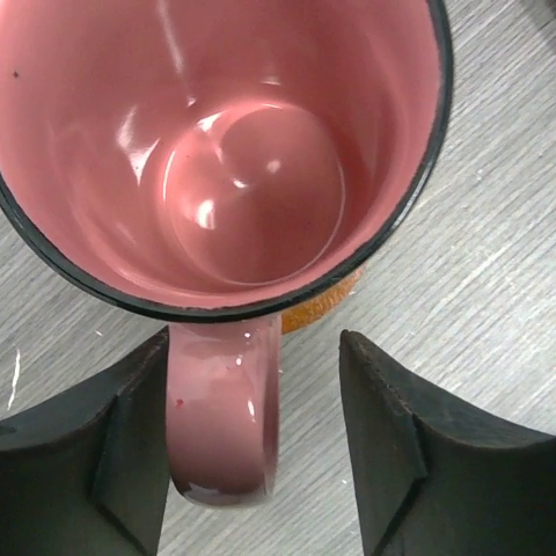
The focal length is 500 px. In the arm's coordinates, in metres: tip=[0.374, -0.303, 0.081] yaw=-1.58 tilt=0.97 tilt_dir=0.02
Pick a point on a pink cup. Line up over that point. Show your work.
Pink cup: at (207, 150)
Spot straight below the gripper: (261, 341)
Error right in the picture ≈ -0.019 m
Error up in the picture ≈ 0.063 m
Picture right, in the arm's axes = (cos(yaw), sin(yaw)) = (cos(-1.58), sin(-1.58)) = (-0.009, -1.000)
Picture up, in the arm's axes = (-sin(yaw), cos(yaw)) = (1.000, -0.009)
Move = error right × picture right + error up × picture up = -0.019 × (-0.009, -1.000) + 0.063 × (1.000, -0.009) = (0.063, 0.018) m
Target = tip + move = (0.374, -0.303) + (0.063, 0.018) = (0.437, -0.285) m
Length of the move = √(0.063² + 0.018²) = 0.066 m
Lined up to begin with (within 0.02 m)? 0.066 ≥ 0.02, so no
